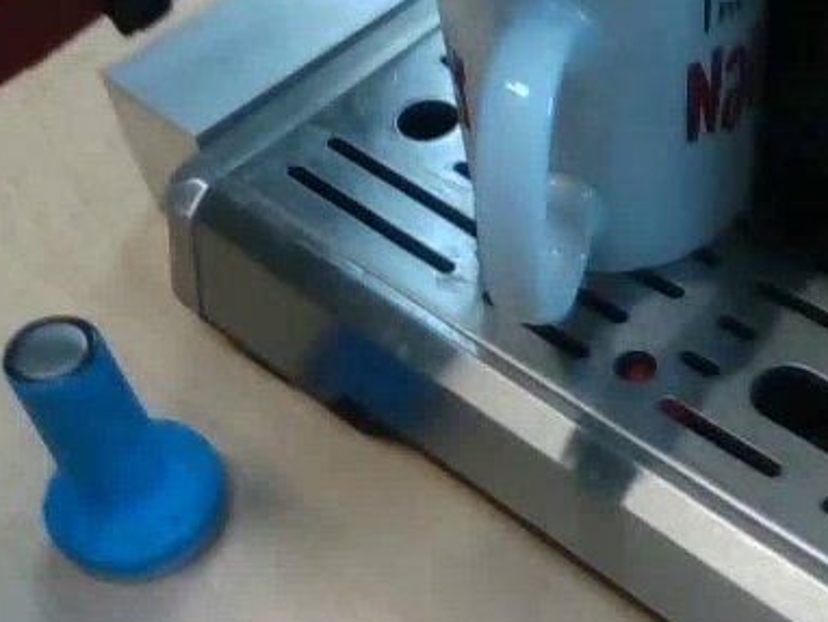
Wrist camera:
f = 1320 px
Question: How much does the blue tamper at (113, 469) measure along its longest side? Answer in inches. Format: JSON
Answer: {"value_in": 2.9}

